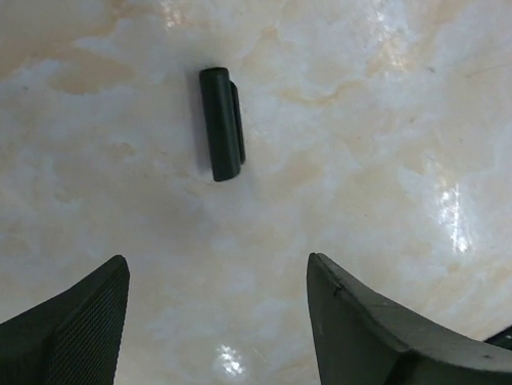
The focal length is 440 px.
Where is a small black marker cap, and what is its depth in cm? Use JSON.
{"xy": [224, 124], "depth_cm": 16.3}
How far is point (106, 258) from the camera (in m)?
0.188
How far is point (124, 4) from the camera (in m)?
0.147
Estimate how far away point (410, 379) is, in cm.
6.8
